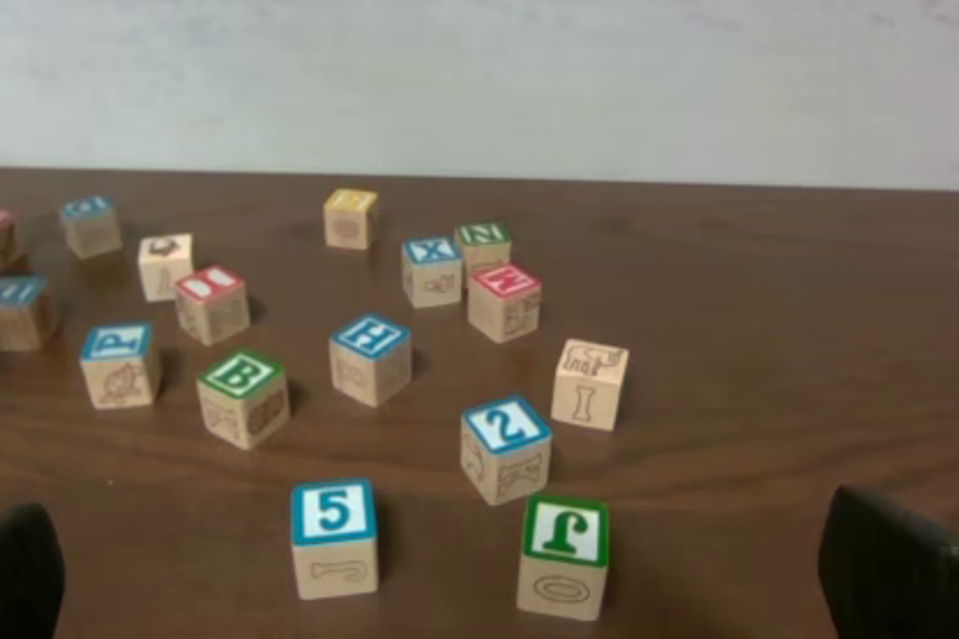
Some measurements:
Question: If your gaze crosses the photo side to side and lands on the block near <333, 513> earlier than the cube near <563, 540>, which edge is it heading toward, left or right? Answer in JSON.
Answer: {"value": "right"}

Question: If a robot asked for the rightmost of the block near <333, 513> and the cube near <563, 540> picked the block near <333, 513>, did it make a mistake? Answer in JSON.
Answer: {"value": "yes"}

